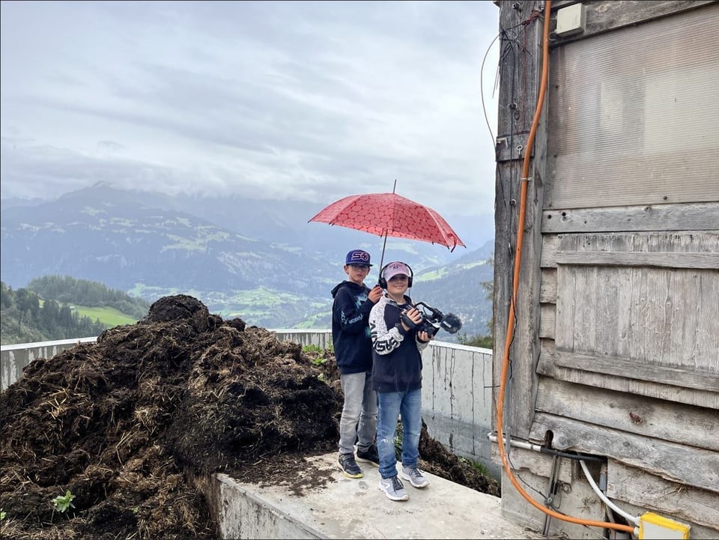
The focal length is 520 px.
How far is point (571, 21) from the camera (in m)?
3.289
